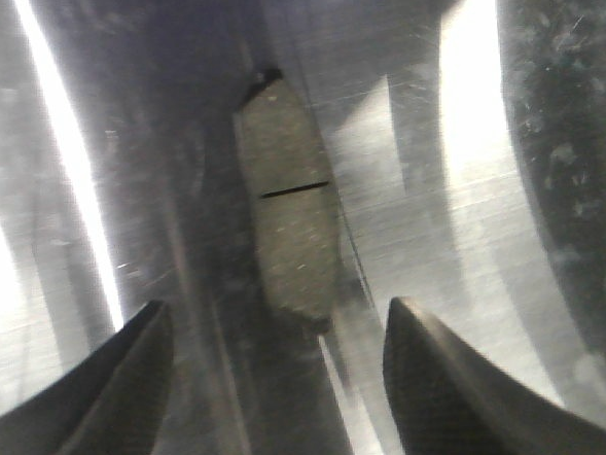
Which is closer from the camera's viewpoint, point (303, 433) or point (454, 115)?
point (303, 433)

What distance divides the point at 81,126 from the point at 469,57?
184 millimetres

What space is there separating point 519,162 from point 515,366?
9.5cm

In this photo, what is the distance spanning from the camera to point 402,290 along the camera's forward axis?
0.23 meters

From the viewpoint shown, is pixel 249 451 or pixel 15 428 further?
pixel 249 451

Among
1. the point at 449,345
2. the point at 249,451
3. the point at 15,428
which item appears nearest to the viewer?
the point at 15,428

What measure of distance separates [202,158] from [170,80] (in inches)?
1.52

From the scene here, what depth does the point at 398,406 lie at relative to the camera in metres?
0.11

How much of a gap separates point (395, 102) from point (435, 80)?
23mm

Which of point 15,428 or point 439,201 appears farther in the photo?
point 439,201

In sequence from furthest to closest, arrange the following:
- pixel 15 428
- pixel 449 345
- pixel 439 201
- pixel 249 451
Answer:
pixel 439 201
pixel 249 451
pixel 449 345
pixel 15 428

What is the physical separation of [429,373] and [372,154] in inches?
6.01

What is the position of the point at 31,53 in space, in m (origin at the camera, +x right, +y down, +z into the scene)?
(-0.119, -0.076, 0.217)

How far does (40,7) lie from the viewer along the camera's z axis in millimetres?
219

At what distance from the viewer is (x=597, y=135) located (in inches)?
10.09

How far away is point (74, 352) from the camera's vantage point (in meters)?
0.21

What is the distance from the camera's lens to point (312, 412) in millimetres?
223

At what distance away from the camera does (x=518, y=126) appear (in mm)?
251

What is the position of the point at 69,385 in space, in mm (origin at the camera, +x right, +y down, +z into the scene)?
(-37, 25, 80)

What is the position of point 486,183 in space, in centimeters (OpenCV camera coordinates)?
(8.7, -2.1, 24.6)

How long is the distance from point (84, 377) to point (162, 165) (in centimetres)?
15.1

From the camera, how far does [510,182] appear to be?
0.813 ft

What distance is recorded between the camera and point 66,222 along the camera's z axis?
215mm
